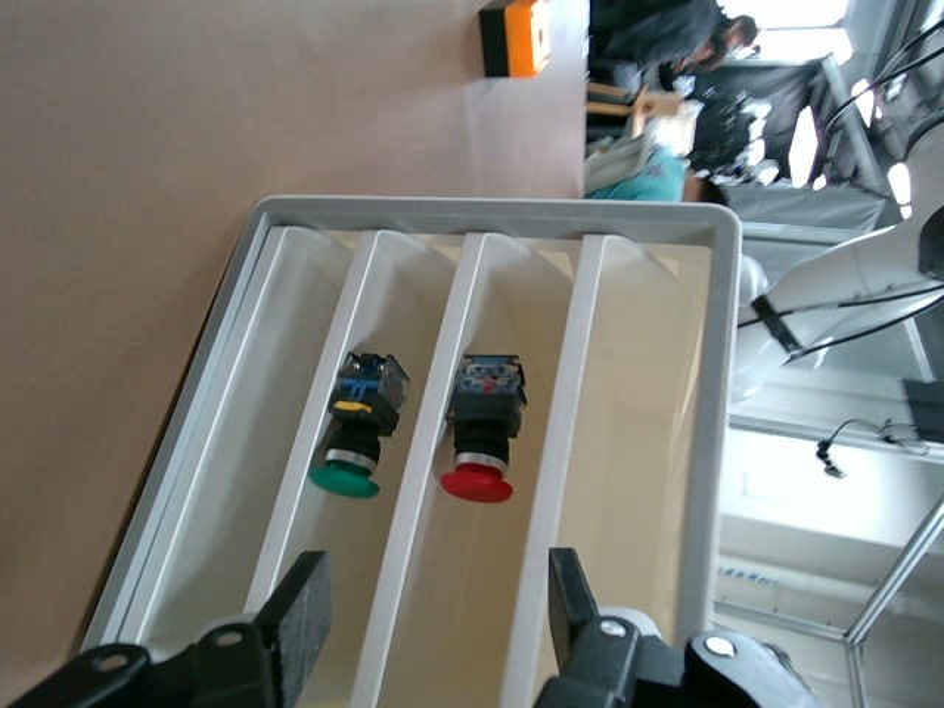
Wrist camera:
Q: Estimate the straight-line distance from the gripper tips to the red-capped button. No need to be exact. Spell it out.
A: One hundred twenty-three millimetres.
